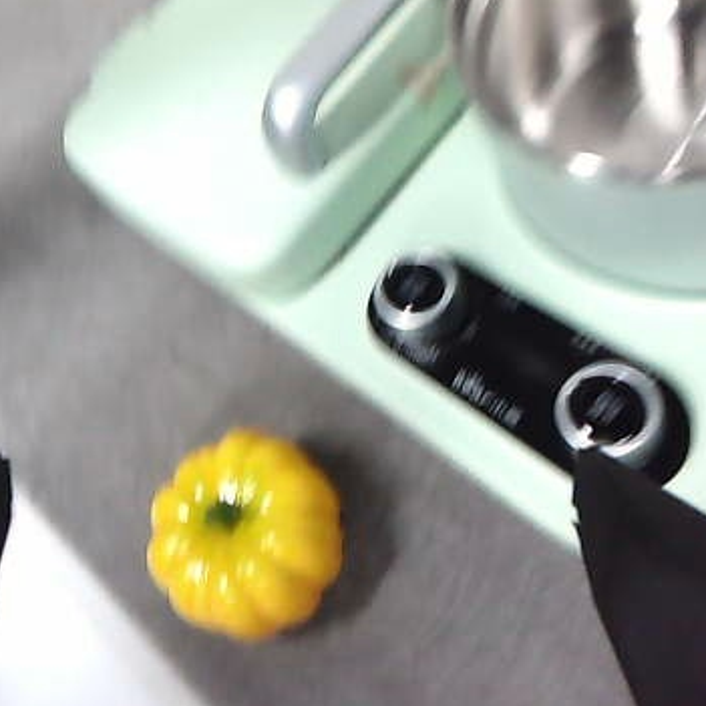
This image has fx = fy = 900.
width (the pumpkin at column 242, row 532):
0.080 metres.
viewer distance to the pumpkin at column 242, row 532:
0.359 metres.
